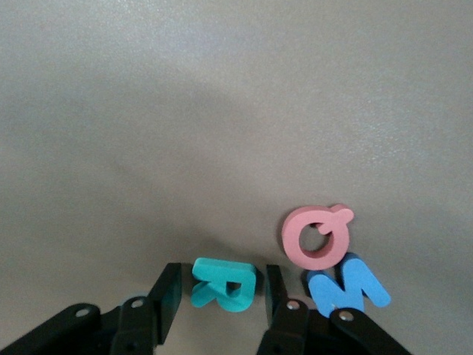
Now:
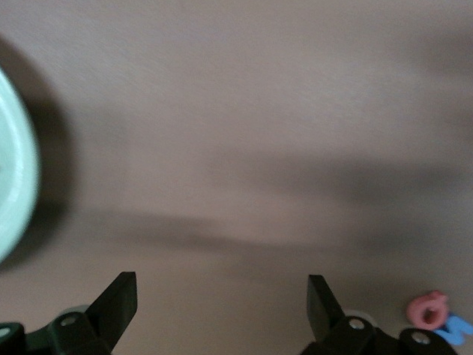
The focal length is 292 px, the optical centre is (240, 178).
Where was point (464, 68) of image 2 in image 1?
out of view
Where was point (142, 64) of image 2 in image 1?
out of view
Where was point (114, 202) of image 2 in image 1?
out of view
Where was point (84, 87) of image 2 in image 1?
out of view
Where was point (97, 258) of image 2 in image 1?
out of view
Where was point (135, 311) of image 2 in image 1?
on the gripper
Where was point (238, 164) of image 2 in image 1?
out of view
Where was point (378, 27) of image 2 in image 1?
out of view
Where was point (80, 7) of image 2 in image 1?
out of view
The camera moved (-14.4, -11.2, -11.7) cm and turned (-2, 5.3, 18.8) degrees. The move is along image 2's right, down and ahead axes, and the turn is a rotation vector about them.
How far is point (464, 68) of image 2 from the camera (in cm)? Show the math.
Match in image 1: out of view, so can't triangulate
Depth ≈ 22.7 cm
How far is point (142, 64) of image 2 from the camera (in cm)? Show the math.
Match in image 1: out of view, so can't triangulate
Depth ≈ 20.6 cm
